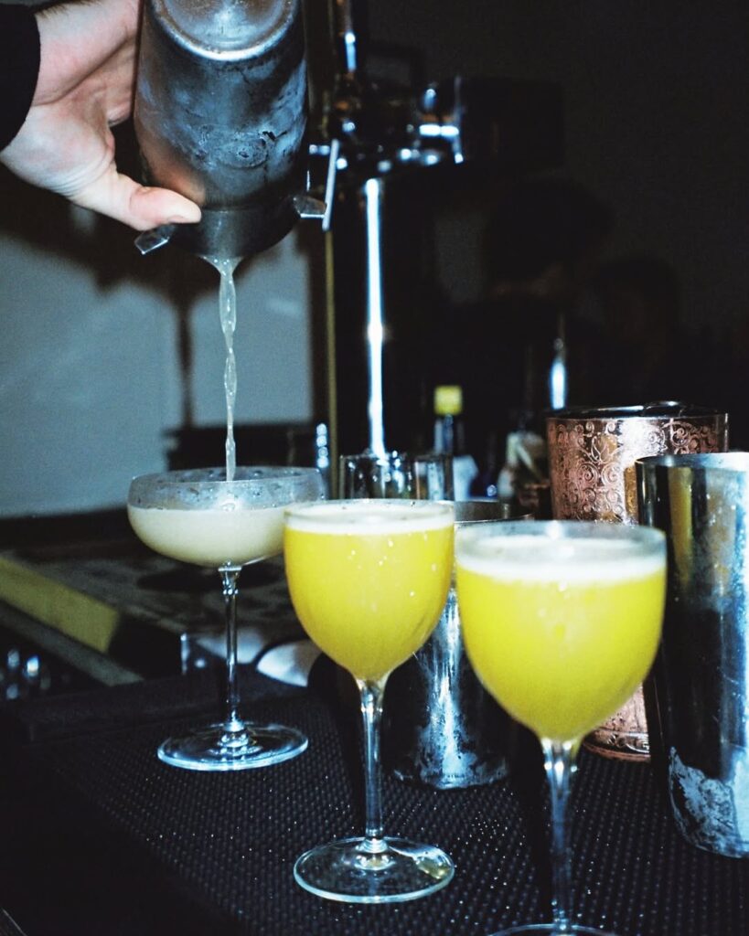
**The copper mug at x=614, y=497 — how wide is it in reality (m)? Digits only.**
0.080

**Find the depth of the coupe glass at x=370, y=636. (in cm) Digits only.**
66.3

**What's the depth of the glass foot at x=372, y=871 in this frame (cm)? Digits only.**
64.0

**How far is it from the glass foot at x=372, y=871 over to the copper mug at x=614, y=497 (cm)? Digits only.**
19.9

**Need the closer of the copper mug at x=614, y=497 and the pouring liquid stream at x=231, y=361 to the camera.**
copper mug

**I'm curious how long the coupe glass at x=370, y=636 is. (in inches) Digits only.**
6.3

